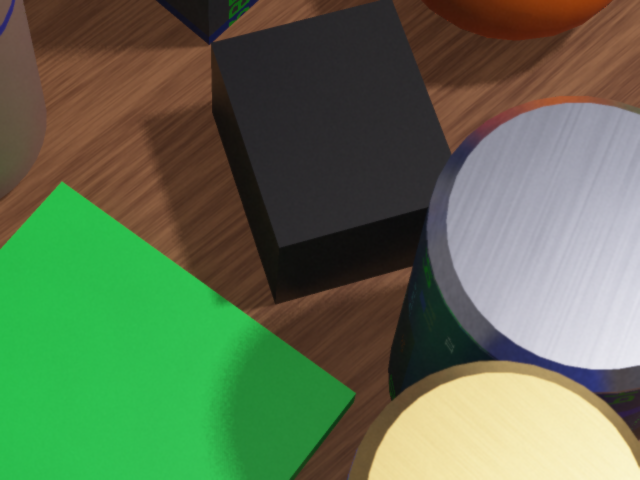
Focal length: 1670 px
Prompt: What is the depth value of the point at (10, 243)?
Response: The depth is 48.0 centimetres.

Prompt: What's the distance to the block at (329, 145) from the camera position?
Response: Depth: 45.9 centimetres.

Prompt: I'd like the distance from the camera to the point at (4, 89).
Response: Around 44.3 centimetres.

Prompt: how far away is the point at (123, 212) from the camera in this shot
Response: Looks like 49.4 centimetres.

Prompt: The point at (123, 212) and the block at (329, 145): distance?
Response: About 7.3 centimetres, straight-line.

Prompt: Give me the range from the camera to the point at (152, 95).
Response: Roughly 51.0 centimetres from the viewpoint.

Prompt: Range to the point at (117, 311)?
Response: Somewhere near 47.3 centimetres.

